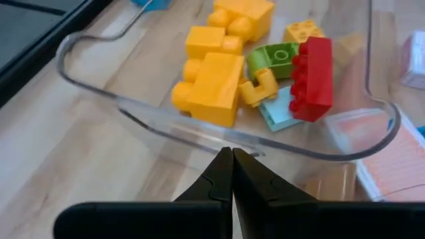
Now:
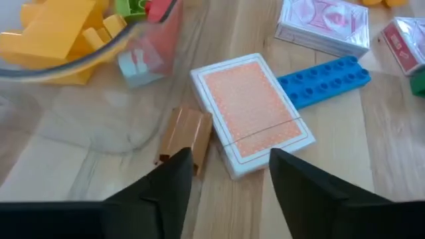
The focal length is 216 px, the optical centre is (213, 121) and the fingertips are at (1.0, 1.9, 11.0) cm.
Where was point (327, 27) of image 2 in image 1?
out of view
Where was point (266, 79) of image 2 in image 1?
[414, 139]
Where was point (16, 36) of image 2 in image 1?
[186, 87]
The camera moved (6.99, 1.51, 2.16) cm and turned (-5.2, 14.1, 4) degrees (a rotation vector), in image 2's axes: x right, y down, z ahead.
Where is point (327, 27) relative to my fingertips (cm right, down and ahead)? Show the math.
Match in image 1: out of view, so can't triangulate
Estimated depth ≈ 21.5 cm
Right of the camera ≈ 11.4 cm
Down from the camera ≈ -9.5 cm
From the fingertips = (right, down, depth) - fingertips = (11.4, -9.5, 21.5) - (1.0, 1.9, 11.0) = (10.4, -11.4, 10.5) cm
Between the fingers? no
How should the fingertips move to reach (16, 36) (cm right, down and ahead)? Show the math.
Match in image 1: (186, 87)
Lens distortion: small
Without the rotation = (186, 87) rotated by (5.2, -14.1, -4) degrees = (125, 68)
Parallax in x = 125 - 16 = 109 px
Pixels from centre = 125 - 213 = -88 px
Depth = (focal length · move right - pixels from centre · move ahead) / parallax = (216 · 6.99 - (-88) · 2.16) / 109 = (1509.84 - (-190.08)) / 109 = 1699.92 / 109 = 15.6 cm
Right of the camera ≈ -14.4 cm
Down from the camera ≈ -6.2 cm
From the fingertips = (right, down, depth) - fingertips = (-14.4, -6.2, 15.6) - (1.0, 1.9, 11.0) = (-15.4, -8.1, 4.6) cm
Between the fingers? no
